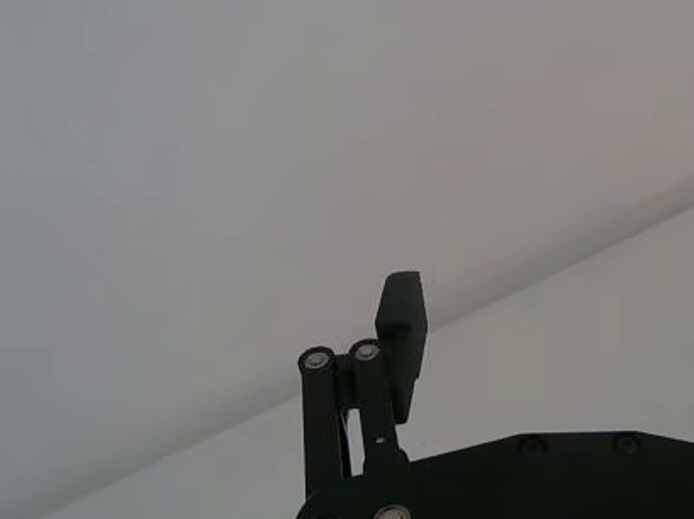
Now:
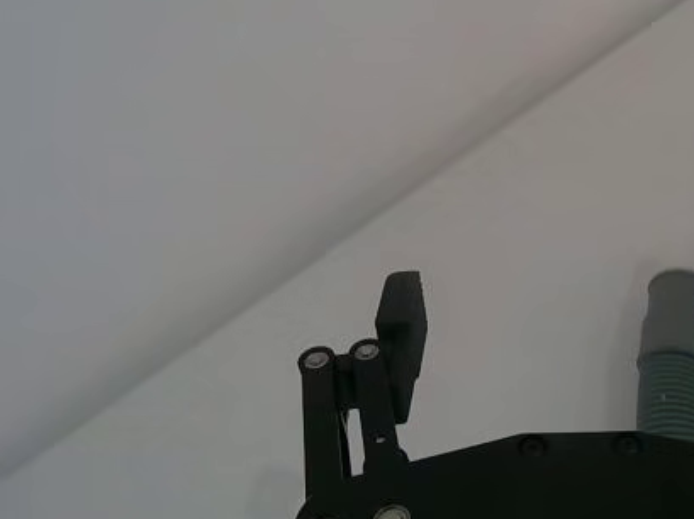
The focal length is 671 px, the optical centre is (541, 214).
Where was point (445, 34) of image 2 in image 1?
[634, 132]
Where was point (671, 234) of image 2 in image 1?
out of view
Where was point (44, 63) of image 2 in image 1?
[335, 122]
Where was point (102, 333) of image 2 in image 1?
[330, 336]
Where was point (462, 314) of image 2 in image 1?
[613, 361]
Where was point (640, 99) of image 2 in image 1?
out of view
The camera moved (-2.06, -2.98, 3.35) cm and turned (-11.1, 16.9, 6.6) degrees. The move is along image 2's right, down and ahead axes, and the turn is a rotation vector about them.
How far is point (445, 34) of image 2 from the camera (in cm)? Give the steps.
In image 1: (634, 132)
Lens distortion: small
Without the rotation = (634, 132) rotated by (11.1, -16.9, -6.6) degrees = (416, -5)
Parallax in y = -5 − 34 = -39 px
Pixels from centre = -5 − 214 = -219 px
Depth = (focal length × move down − pixels from centre × move ahead) ÷ parallax = (671 × (-2.98) − (-219) × 3.35) ÷ (-39) = (-1999.58 − (-733.65)) ÷ (-39) = -1265.93 ÷ (-39) = 32.5 cm
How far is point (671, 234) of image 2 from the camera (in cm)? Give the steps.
In image 1: out of view, so can't triangulate
Depth ≈ 28.1 cm
